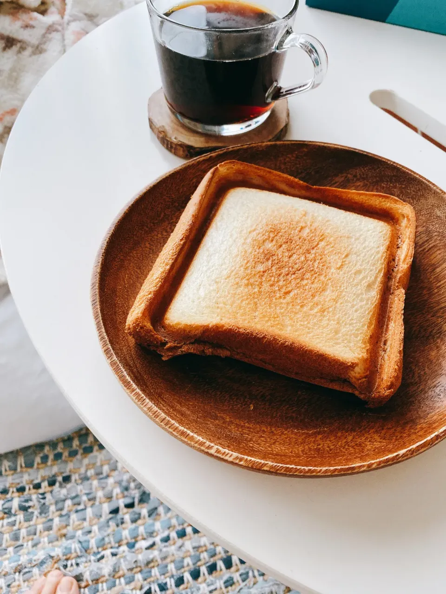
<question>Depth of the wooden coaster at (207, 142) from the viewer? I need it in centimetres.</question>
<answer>approximately 44.2 centimetres</answer>
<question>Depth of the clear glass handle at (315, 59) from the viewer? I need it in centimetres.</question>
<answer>approximately 41.2 centimetres</answer>
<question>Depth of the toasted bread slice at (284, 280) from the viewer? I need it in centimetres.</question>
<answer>approximately 34.8 centimetres</answer>
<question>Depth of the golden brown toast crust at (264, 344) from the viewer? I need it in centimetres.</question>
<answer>approximately 33.4 centimetres</answer>
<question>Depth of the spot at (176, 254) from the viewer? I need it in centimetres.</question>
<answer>approximately 35.7 centimetres</answer>
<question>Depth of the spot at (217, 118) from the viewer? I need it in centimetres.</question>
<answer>approximately 43.4 centimetres</answer>
